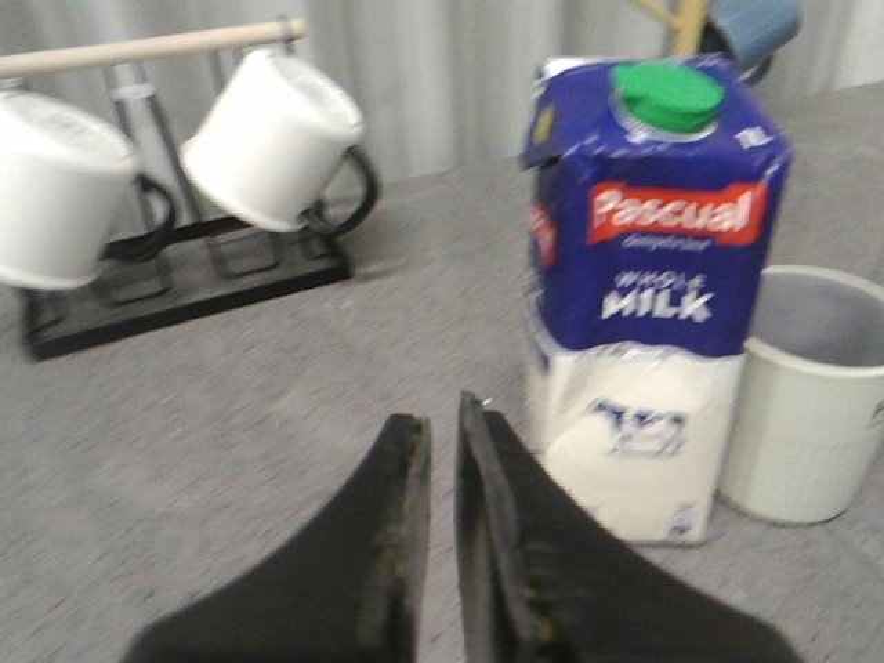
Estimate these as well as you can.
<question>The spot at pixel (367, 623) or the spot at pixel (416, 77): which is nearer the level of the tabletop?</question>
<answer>The spot at pixel (416, 77) is lower.</answer>
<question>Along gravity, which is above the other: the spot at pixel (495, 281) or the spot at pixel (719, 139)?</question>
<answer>It's the spot at pixel (719, 139).</answer>
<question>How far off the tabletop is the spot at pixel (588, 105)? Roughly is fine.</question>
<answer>Its height is 20 cm.</answer>
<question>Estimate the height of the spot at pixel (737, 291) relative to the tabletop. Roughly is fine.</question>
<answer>It's 14 cm up.</answer>
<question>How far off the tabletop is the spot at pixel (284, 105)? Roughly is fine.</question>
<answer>It's 15 cm up.</answer>
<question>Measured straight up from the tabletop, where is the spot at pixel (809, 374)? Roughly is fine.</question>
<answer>It's 10 cm up.</answer>
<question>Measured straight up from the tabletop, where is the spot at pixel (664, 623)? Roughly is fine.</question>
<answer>Its height is 21 cm.</answer>
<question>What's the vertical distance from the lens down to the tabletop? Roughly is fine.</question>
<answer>The camera is at 27 cm.</answer>
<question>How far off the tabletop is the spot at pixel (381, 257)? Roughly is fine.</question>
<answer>Its height is 0 cm.</answer>
